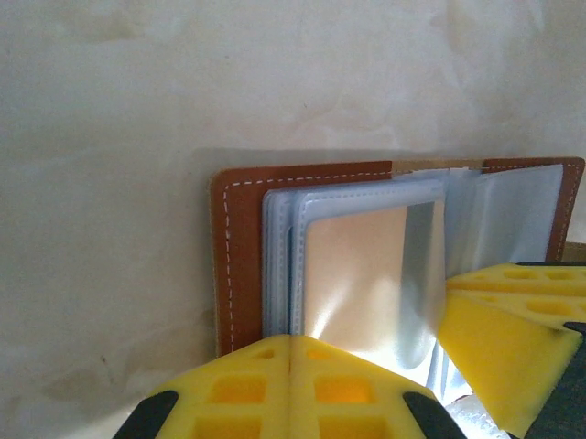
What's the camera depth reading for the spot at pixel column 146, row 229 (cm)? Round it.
8
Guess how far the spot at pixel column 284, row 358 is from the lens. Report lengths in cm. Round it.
8
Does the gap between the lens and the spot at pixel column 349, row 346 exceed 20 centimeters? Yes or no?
no
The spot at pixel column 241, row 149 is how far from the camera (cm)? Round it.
9
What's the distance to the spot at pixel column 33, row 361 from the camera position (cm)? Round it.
8
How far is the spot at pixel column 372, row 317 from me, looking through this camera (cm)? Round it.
11
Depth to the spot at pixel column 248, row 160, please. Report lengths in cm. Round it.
9
